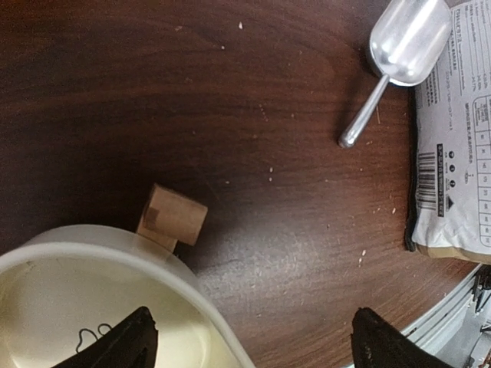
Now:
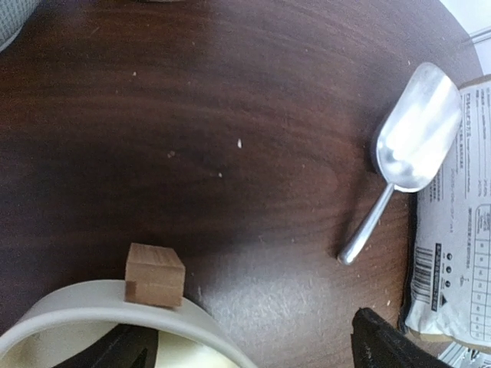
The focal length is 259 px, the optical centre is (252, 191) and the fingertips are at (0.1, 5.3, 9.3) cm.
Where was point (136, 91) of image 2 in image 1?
out of view
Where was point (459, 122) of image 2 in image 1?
[450, 31]
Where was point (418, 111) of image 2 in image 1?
[408, 21]
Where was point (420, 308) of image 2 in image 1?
[426, 217]
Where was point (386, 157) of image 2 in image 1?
[381, 58]
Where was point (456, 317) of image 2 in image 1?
[464, 220]
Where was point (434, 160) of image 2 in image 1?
[427, 60]
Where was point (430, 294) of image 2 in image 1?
[436, 198]
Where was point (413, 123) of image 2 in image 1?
[403, 28]
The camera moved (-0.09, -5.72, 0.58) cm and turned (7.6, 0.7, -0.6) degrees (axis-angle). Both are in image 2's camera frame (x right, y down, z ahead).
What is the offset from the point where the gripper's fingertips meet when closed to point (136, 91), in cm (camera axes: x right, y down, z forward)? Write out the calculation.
In image 1: out of view, so can't triangulate
Estimated depth ~ 12.1 cm
Right of the camera ~ -6.1 cm
Down from the camera ~ -5.3 cm
From the fingertips = (right, down, depth) - fingertips = (-6.1, -5.3, 12.1) - (0.1, 5.3, 9.3) = (-6.2, -10.6, 2.8) cm
If I closed now, would that point be between the fingertips? no
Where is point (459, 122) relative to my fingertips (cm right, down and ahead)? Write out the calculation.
In image 1: (450, 31)
Lens distortion: too large to triangulate
Estimated depth ~ 15.5 cm
Right of the camera ~ 16.5 cm
Down from the camera ~ -5.5 cm
From the fingertips = (right, down, depth) - fingertips = (16.5, -5.5, 15.5) - (0.1, 5.3, 9.3) = (16.4, -10.8, 6.2) cm
If I closed now, would that point be between the fingertips? no
